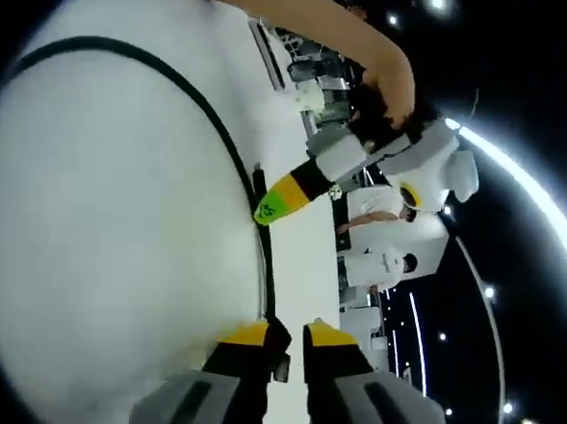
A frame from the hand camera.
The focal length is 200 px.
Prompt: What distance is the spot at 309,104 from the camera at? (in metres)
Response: 0.431 m

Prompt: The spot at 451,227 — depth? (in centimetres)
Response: 241.0 cm

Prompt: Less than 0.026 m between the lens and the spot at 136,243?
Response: Nope

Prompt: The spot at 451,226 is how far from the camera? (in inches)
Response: 94.7 in

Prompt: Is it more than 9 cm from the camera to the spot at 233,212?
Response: Yep

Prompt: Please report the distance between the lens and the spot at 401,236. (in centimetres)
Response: 262.7 cm

